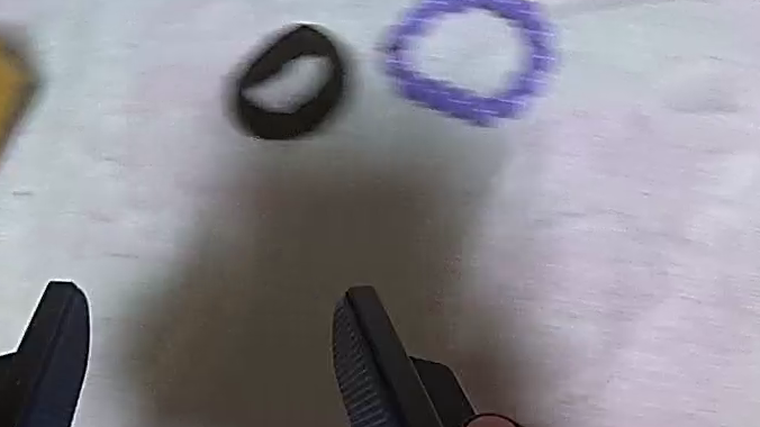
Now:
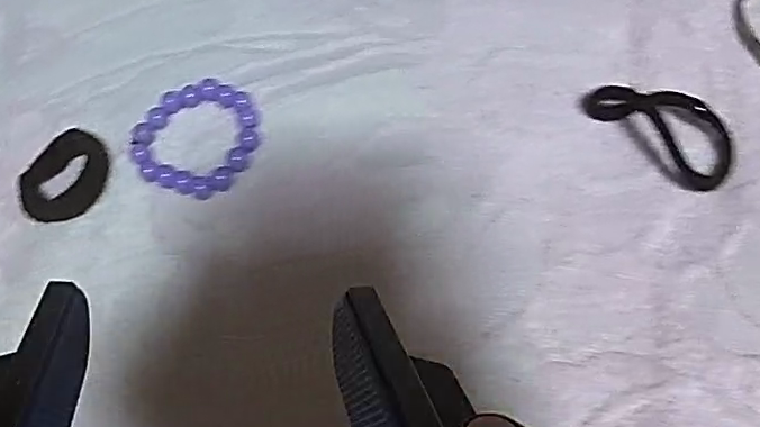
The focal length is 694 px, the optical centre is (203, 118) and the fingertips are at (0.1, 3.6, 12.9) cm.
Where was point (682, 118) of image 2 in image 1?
out of view
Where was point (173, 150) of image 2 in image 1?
[439, 61]
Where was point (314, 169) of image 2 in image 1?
[615, 103]
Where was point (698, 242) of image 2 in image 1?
out of view
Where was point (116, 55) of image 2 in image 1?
out of view
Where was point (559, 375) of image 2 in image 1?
out of view
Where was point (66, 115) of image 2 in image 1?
[280, 8]
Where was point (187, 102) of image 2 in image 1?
[451, 6]
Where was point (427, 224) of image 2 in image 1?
[745, 182]
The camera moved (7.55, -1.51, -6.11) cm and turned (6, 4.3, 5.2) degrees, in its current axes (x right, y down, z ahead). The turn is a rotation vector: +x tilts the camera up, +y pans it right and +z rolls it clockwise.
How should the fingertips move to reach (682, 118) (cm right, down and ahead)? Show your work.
Same point in image 1: out of view, so can't triangulate
Depth ≈ 21.9 cm
Right of the camera ≈ 18.3 cm
Down from the camera ≈ 0.0 cm
From the fingertips = (right, down, depth) - fingertips = (18.3, 0.0, 21.9) - (0.1, 3.6, 12.9) = (18.2, -3.6, 9.0) cm
Between the fingers? no
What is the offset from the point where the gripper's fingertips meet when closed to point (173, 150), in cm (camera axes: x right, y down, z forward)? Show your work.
Same point in image 1: (439, 61)
Lens distortion: small
With the camera's turn undone = (439, 61) rotated by (-6, -4.3, -5.2) degrees = (379, 116)
Parallax in x = 379 - 173 = 206 px
Pixels from centre = 379 - 203 = 176 px
Depth = (focal length · move right - pixels from centre · move ahead) / parallax = (694 · 7.55 - 176 · (-6.11)) / 206 = (5239.7 - (-1075.36)) / 206 = 6315.06 / 206 = 30.7 cm
Right of the camera = (x - centre x) · depth / focal length = (173 - 203) · 30.7 / 694 = -1.3 cm
Down from the camera = (y - centre y) · depth / focal length = (150 - 118) · 30.7 / 694 = 1.4 cm
From the fingertips = (right, down, depth) - fingertips = (-1.3, 1.4, 30.7) - (0.1, 3.6, 12.9) = (-1.4, -2.2, 17.8) cm
Between the fingers? no
